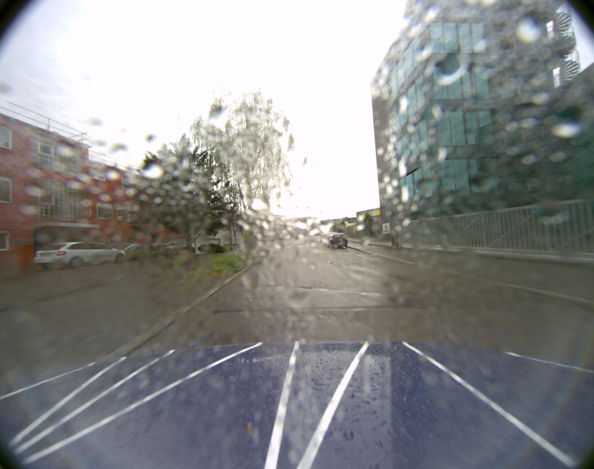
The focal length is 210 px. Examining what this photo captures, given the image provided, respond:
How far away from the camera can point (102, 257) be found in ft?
42.4

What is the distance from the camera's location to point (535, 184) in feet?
57.3

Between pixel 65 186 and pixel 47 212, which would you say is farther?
pixel 65 186

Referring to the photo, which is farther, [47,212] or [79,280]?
[47,212]

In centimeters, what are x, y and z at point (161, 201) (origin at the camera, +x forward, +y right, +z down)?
(1378, -904, -234)

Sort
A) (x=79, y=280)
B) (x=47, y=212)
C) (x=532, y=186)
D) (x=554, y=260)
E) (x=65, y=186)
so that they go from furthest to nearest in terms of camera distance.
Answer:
1. (x=532, y=186)
2. (x=65, y=186)
3. (x=47, y=212)
4. (x=79, y=280)
5. (x=554, y=260)

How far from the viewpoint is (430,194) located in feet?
61.3

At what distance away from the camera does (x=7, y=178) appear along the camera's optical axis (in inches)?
503

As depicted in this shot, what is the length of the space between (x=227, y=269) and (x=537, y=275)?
34.3ft

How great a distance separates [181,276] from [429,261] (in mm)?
11314

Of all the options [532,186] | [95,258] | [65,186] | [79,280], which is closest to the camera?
[79,280]

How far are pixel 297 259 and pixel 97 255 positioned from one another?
12.2 meters

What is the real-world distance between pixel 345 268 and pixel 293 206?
10040 millimetres

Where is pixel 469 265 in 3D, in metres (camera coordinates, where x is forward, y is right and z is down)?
(8.58, 7.04, 1.20)

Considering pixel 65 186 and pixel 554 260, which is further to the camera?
pixel 65 186

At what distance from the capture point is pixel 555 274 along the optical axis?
21.3 ft

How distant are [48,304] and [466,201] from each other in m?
24.0

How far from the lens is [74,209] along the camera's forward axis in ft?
51.9

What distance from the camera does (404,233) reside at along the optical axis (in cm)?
1564

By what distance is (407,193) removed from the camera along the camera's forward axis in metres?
21.4

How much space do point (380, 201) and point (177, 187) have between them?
75.6 ft

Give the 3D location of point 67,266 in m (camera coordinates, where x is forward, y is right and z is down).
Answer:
(11.13, -12.32, 1.57)

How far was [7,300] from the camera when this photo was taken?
5.49 m
